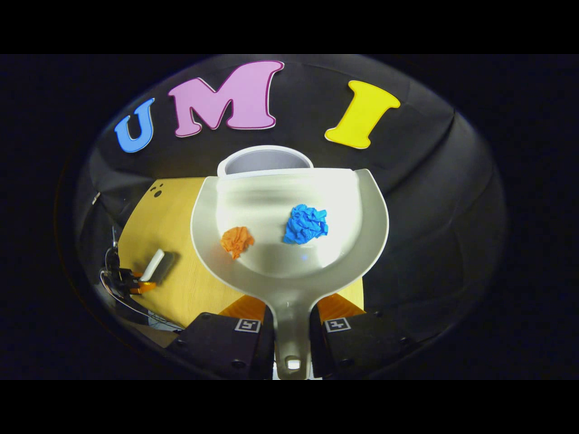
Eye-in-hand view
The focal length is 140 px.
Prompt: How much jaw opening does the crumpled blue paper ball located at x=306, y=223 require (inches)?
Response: 1.9 inches.

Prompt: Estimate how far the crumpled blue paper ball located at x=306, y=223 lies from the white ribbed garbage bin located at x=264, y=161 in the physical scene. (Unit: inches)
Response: 12.3 inches.

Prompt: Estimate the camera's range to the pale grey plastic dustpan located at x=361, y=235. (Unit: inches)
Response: 6.0 inches.

